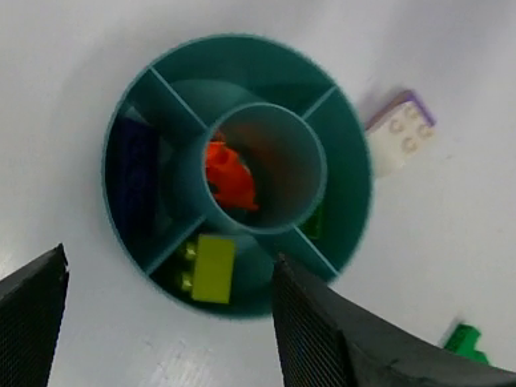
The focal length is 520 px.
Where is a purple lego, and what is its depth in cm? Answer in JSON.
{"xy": [133, 142], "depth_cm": 29.6}
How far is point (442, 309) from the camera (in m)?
0.398
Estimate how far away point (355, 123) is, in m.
0.287
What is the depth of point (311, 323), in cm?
10.2
